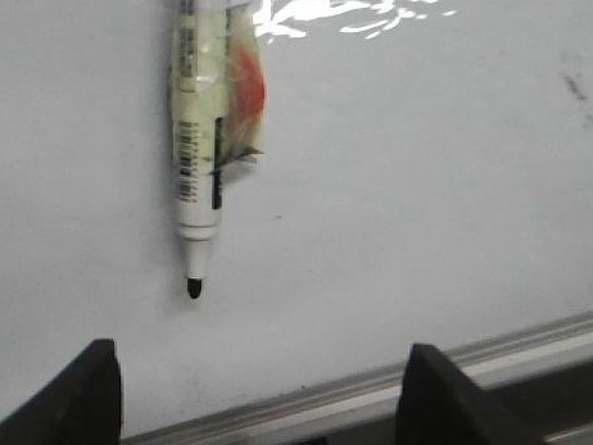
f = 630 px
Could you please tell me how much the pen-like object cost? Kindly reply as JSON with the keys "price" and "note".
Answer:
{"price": null, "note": "I'm sorry, but the price can't be told from this photo."}
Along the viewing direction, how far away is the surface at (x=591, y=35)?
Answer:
0.211m
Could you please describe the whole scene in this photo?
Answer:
A white marker with an exposed dark tip lies on a smooth, pale grey-white surface, next to a crumpled-looking item with some red on it. The surface has a raised rim along its lower edge, with a dark area beyond it. Two dark shapes, probably the gripper's fingers, show at the bottom of the photo.
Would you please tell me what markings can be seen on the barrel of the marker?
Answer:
It has dark printed markings that look like lines of small text, too blurry to read.
